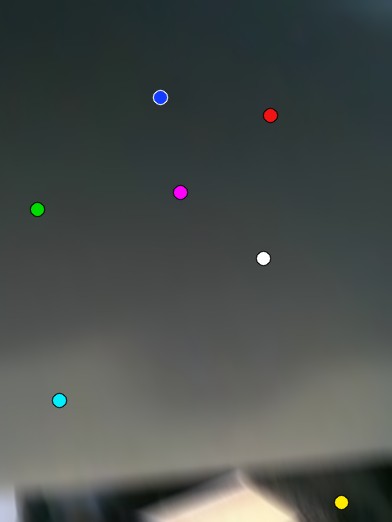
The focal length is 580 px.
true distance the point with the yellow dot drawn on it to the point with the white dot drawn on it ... 3 centimeters
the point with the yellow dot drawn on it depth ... 6 centimeters
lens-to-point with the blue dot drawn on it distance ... 5 centimeters
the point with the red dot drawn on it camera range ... 5 centimeters
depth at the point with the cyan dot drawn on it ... 5 centimeters
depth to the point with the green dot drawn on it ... 5 centimeters
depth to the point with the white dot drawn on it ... 6 centimeters
